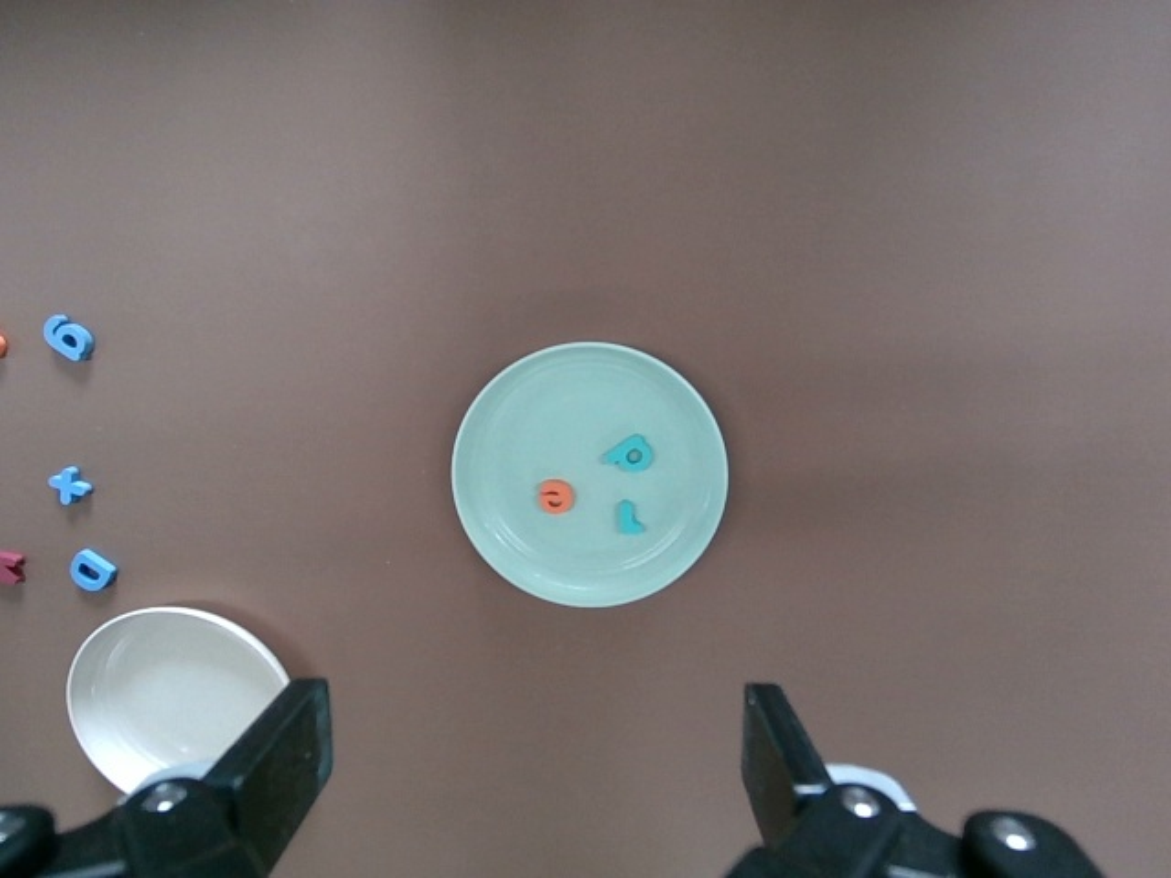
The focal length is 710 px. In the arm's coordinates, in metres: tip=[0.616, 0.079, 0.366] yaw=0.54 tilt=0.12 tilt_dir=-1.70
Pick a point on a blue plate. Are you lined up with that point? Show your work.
Blue plate: at (599, 419)
Spot straight below the gripper: (609, 417)
Error right in the image ≈ -0.007 m
Error up in the image ≈ -0.002 m
Image right, in the arm's axes = (cos(yaw), sin(yaw)) = (cos(0.54), sin(0.54)) = (0.858, 0.514)
Image up, in the arm's axes = (-sin(yaw), cos(yaw)) = (-0.514, 0.858)
Move = error right · image right + error up · image up = -0.007 · (0.858, 0.514) + (-0.002) · (-0.514, 0.858) = (-0.005, -0.005) m
Target = tip + move = (0.616, 0.079) + (-0.005, -0.005) = (0.611, 0.074) m
Distance to move = √((-0.005)² + (-0.005)²) = 0.007 m
Lined up (within 0.02 m)? 0.007 < 0.02, so yes
